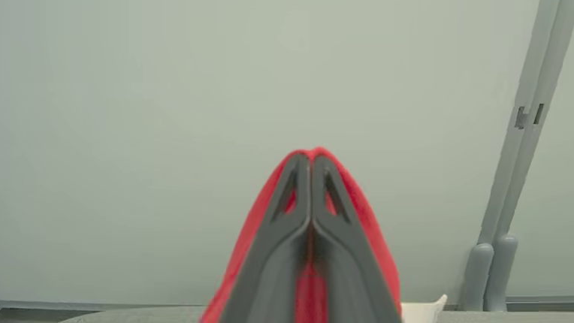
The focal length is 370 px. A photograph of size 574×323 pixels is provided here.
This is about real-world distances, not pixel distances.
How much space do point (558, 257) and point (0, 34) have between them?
0.990 metres

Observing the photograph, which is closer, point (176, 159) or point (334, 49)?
point (334, 49)

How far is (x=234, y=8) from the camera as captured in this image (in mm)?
478

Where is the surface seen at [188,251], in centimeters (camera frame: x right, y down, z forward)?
(-17.6, 15.8, 66.1)

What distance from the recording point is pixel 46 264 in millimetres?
682

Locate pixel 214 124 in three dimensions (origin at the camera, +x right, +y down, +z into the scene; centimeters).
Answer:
(-10.9, -5.7, 55.2)

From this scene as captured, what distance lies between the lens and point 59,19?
0.488 metres

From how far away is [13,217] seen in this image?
0.636 metres

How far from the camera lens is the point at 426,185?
59.3 cm

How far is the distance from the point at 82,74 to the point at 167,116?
0.428 ft

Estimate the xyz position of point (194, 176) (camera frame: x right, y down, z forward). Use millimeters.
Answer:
(-149, 24, 593)

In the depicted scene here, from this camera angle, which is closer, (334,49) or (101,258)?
(334,49)

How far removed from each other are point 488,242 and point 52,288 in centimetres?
81.6

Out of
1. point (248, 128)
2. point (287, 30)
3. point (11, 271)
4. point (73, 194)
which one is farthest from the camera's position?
point (11, 271)

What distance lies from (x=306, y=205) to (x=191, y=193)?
0.552 meters

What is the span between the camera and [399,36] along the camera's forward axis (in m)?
0.489

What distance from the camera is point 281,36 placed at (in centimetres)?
49.2

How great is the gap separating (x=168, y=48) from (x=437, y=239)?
536mm

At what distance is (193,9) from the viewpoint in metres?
0.480

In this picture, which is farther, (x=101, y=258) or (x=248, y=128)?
(x=101, y=258)

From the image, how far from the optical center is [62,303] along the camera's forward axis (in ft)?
2.376

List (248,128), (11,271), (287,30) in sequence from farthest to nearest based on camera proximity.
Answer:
(11,271) → (248,128) → (287,30)

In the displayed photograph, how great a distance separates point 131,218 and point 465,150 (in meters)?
0.558
